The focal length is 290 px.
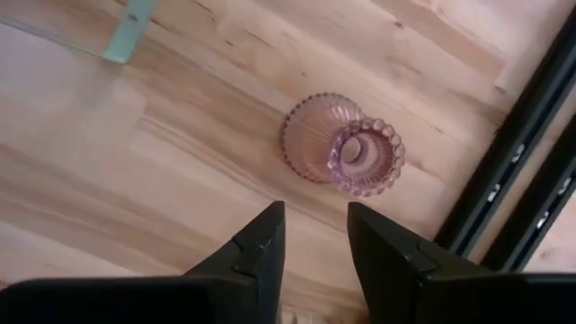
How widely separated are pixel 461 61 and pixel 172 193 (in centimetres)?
24.9

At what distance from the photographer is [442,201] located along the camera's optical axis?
0.823 feet

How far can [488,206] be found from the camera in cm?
24.0

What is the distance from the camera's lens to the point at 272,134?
0.725 ft

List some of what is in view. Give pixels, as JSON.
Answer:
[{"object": "pink glass holder", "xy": [343, 150]}]

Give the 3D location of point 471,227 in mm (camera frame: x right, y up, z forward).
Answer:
(149, -54, 242)

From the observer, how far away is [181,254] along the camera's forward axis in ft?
0.748

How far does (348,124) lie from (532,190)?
175 mm

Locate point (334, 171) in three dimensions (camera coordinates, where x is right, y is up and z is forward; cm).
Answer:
(3.1, -0.7, 22.5)

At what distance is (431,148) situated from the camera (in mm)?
241

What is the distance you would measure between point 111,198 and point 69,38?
11.2 centimetres

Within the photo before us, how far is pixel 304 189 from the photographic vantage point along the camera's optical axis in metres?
0.233

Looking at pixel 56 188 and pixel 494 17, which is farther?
pixel 494 17

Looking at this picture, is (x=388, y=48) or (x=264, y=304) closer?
(x=264, y=304)

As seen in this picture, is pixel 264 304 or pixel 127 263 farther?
pixel 127 263

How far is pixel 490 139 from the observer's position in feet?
0.810

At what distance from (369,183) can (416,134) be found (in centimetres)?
5.6

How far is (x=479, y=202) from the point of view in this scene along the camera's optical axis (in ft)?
0.778
